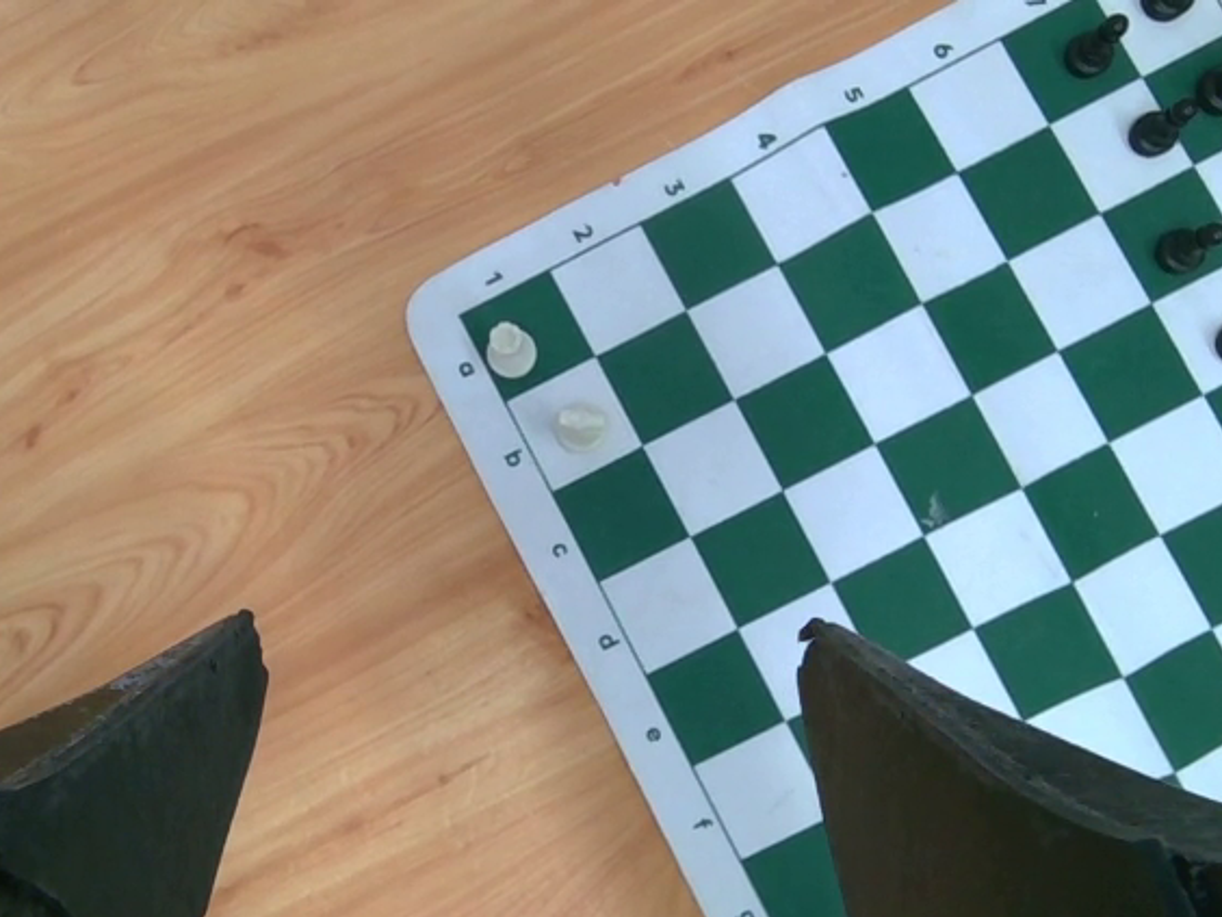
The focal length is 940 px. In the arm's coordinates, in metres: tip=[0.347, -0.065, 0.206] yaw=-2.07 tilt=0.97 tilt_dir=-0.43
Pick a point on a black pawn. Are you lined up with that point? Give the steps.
Black pawn: pixel (1181, 248)
Going straight down, the gripper lands at: (582, 619)
Offset right in the picture ≈ 0.209 m
Offset up in the picture ≈ 0.131 m
Picture right, in the arm's axes = (cos(yaw), sin(yaw)) = (cos(-2.07), sin(-2.07)) = (-0.479, -0.878)
Picture up, in the arm's axes = (-sin(yaw), cos(yaw)) = (0.878, -0.479)
Move = offset right × picture right + offset up × picture up = 0.209 × (-0.479, -0.878) + 0.131 × (0.878, -0.479) = (0.015, -0.246) m
New position = tip + move = (0.347, -0.065) + (0.015, -0.246) = (0.362, -0.311) m
Distance to move = √(0.015² + (-0.246)²) = 0.246 m
Lined up (within 0.02 m)? 0.246 ≥ 0.02, so no
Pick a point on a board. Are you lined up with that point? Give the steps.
Board: pixel (939, 449)
Going straight down, the gripper lands at: (582, 619)
Offset right in the picture ≈ 0.127 m
Offset up in the picture ≈ 0.061 m
Picture right, in the arm's axes = (cos(yaw), sin(yaw)) = (cos(-2.07), sin(-2.07)) = (-0.479, -0.878)
Picture up, in the arm's axes = (-sin(yaw), cos(yaw)) = (0.878, -0.479)
Move = offset right × picture right + offset up × picture up = 0.127 × (-0.479, -0.878) + 0.061 × (0.878, -0.479) = (-0.007, -0.141) m
New position = tip + move = (0.347, -0.065) + (-0.007, -0.141) = (0.340, -0.206) m
Distance to move = √((-0.007)² + (-0.141)²) = 0.141 m
Lined up (within 0.02 m)? 0.141 ≥ 0.02, so no
